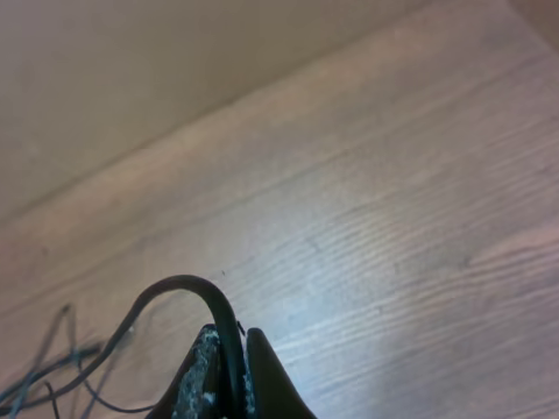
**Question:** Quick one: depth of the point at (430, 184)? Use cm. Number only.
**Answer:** 53.2

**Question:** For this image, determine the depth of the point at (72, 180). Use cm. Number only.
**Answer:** 63.0

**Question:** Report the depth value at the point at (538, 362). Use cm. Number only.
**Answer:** 45.0

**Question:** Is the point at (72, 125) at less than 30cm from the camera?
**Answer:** no

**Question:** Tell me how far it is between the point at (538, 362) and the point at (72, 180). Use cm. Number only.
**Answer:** 71.1

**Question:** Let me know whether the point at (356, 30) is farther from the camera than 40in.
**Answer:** no

